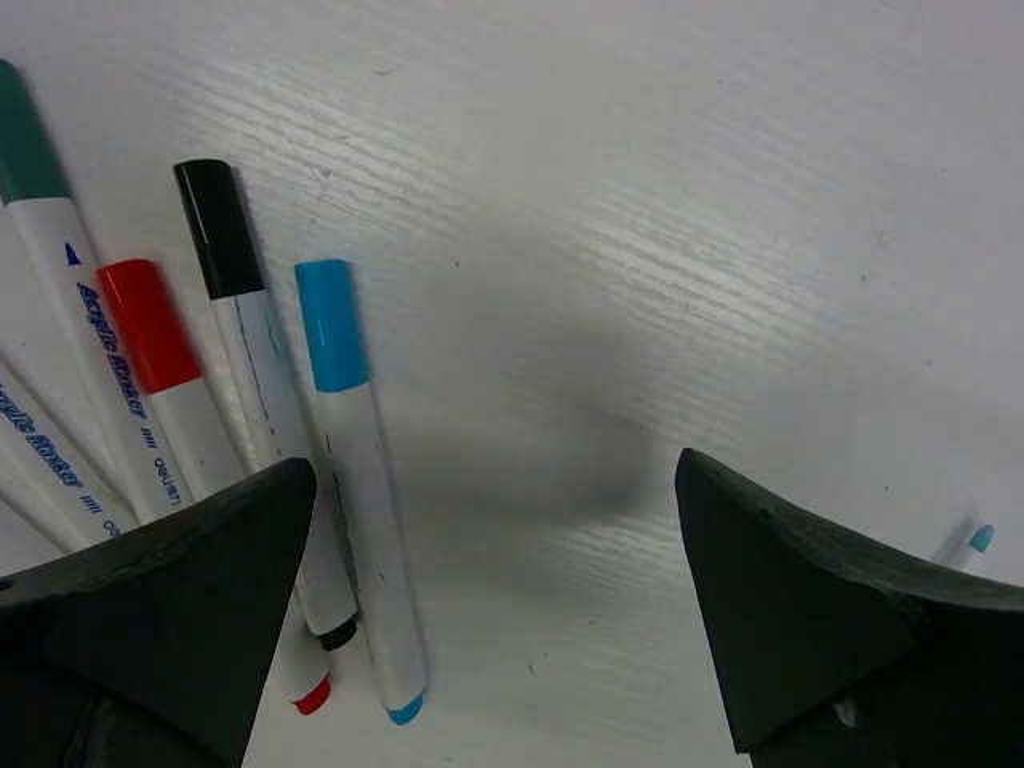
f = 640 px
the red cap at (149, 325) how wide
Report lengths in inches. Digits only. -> 0.5
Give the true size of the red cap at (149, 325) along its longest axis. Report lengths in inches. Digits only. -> 1.2
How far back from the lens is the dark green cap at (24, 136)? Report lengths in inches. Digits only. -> 5.4
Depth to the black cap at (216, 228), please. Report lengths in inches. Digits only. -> 5.6
